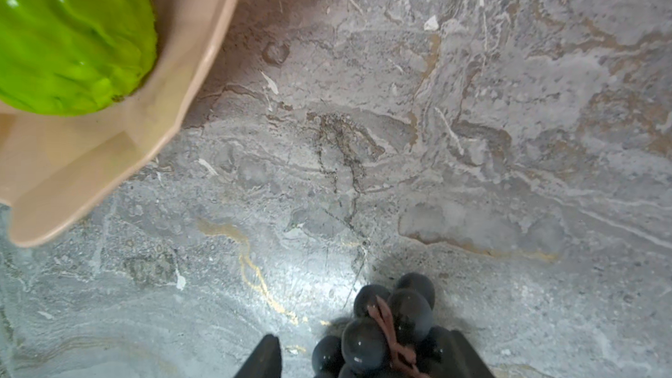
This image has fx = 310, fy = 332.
Teleop question: on the wrist feed, do I drive up or down to aim at the bumpy lime-green fruit? Answer: Up
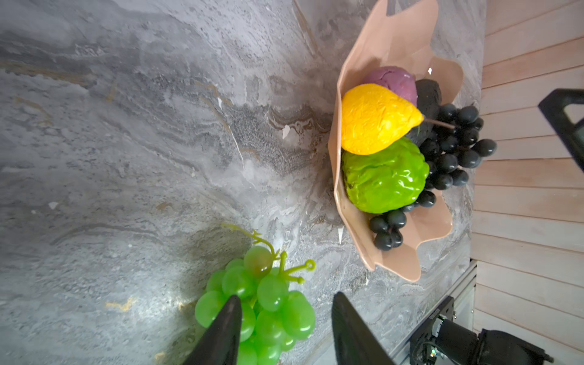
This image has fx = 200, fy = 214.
Teleop question: on the wrist feed, do I drive up or down to aim at the lemon at [378, 117]? Answer: Up
